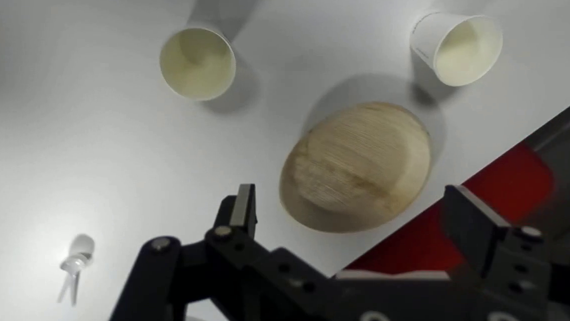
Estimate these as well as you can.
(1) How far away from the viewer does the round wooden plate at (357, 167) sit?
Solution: around 56.2cm
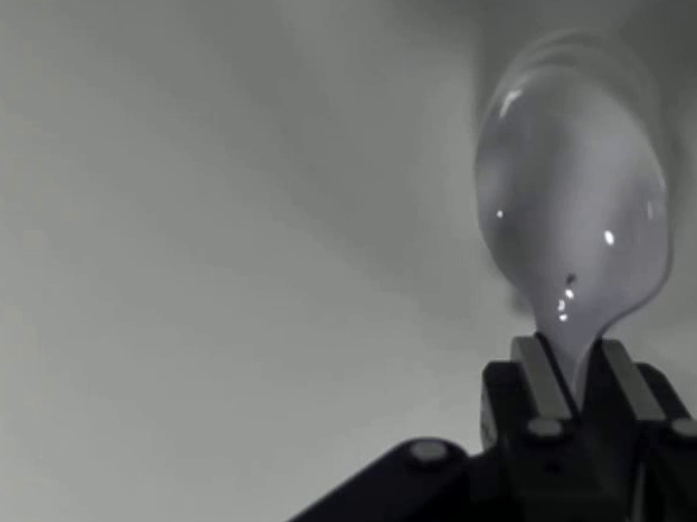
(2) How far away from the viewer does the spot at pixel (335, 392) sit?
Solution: around 19.2cm
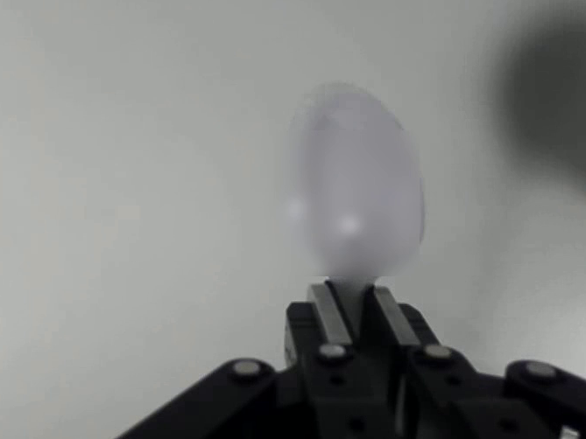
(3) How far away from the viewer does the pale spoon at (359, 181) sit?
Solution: around 17.1cm
